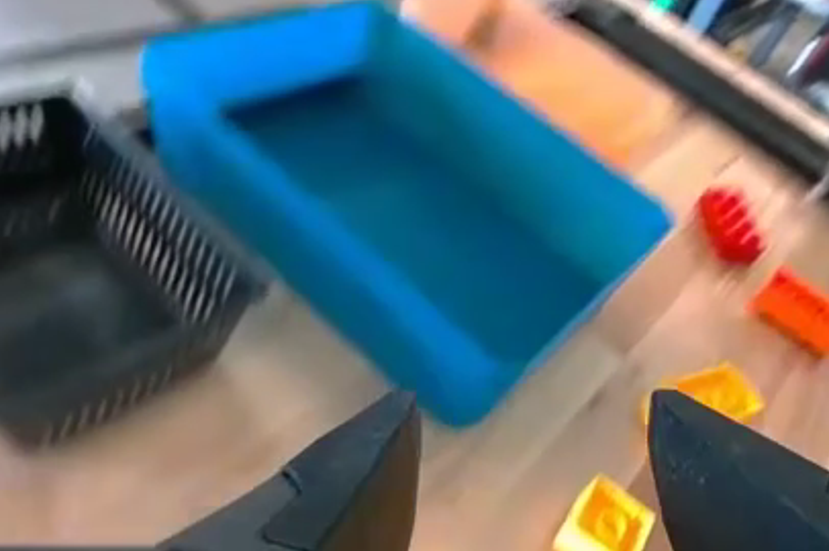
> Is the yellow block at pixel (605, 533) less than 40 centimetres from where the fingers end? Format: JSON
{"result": true}
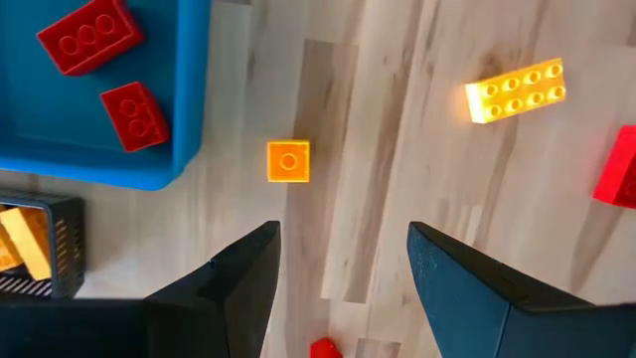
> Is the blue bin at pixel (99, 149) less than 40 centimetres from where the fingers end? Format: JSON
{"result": true}
